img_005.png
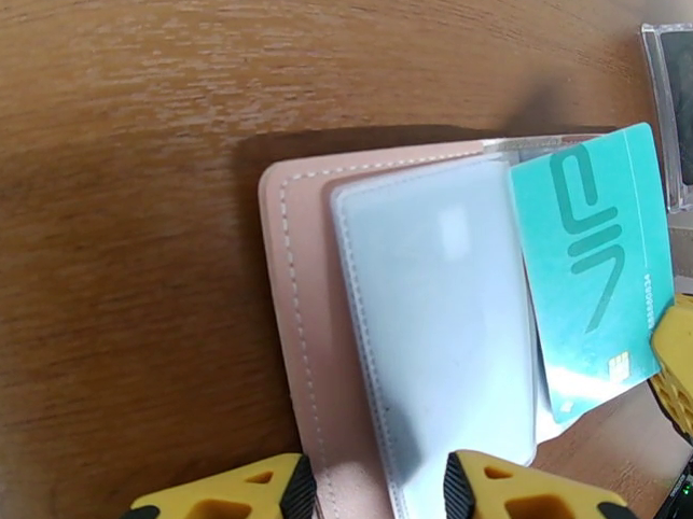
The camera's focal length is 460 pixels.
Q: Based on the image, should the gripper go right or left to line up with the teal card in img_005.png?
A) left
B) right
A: B
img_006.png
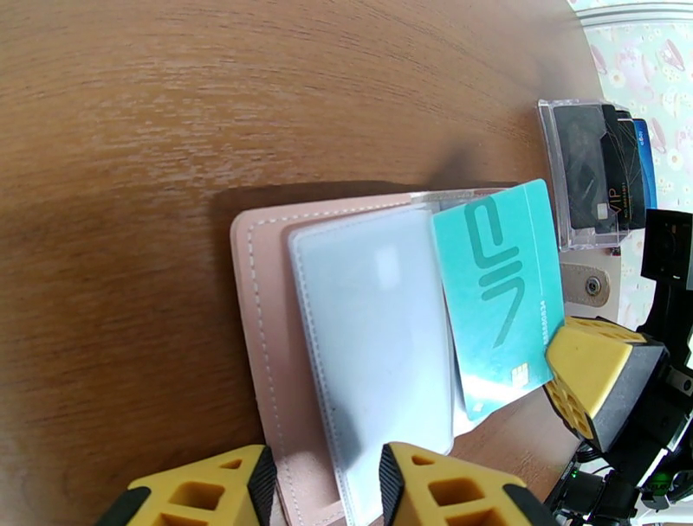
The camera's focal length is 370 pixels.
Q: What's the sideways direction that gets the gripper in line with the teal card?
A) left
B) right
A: B
